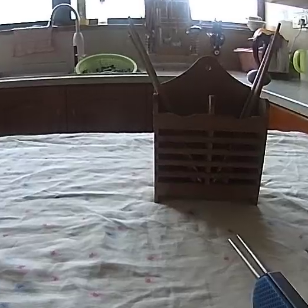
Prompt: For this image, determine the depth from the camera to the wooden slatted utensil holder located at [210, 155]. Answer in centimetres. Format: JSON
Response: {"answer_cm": 45.6}

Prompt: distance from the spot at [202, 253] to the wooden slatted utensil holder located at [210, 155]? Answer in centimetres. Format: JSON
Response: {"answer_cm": 14.1}

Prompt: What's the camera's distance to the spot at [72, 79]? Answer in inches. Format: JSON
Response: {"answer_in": 60.1}

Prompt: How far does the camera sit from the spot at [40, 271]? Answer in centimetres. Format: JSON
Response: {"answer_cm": 30.8}

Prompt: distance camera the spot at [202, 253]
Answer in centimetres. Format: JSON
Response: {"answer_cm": 35.6}

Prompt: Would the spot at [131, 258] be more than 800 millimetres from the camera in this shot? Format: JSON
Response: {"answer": false}

